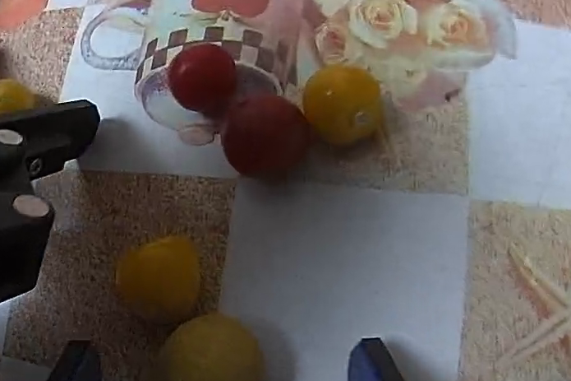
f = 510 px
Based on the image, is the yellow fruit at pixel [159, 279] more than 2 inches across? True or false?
false
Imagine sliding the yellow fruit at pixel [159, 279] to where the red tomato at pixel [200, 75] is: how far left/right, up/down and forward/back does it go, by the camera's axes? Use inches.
0.4 right; 2.2 up; 0.5 forward
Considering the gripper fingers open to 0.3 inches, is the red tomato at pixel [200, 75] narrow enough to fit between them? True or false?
false
